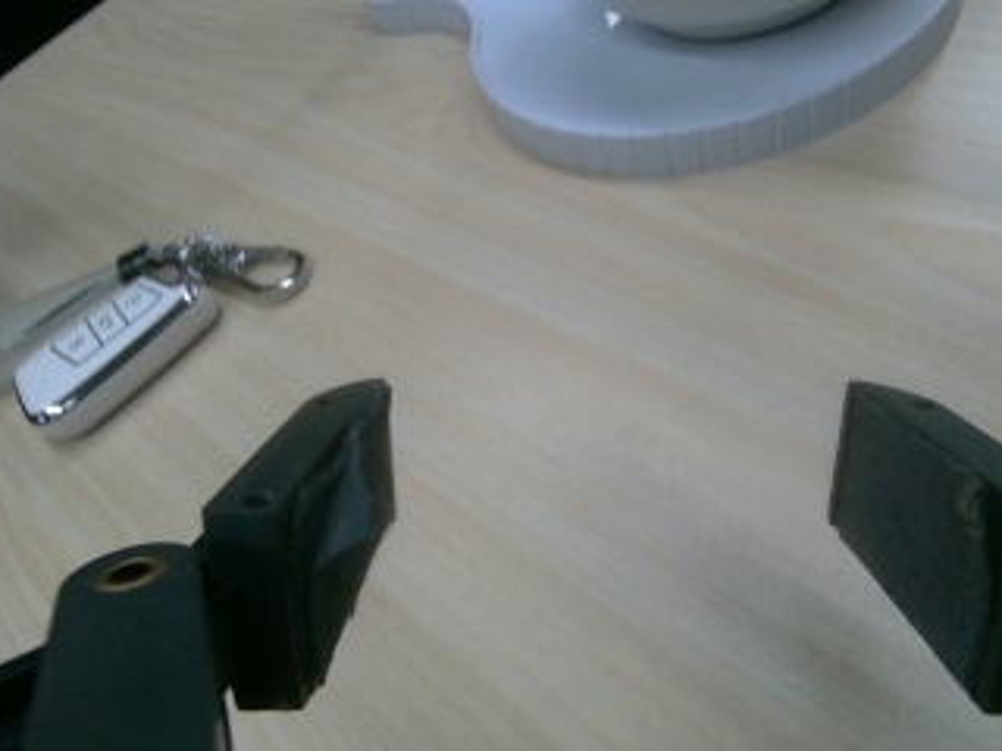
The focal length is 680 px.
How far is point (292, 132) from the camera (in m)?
0.29
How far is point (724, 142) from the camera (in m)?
0.20
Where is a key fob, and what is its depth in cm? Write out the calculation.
Location: (101, 358)
Edge pixels: (29, 415), (197, 285)
Size in the image = √((197 − 29)² + (415 − 285)²) = 212 px
Real size ≈ 6.4 cm
Depth = focal length × real size / size in the image = 680 × 6.4 / 212 = 20.5 cm
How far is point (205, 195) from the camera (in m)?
0.28
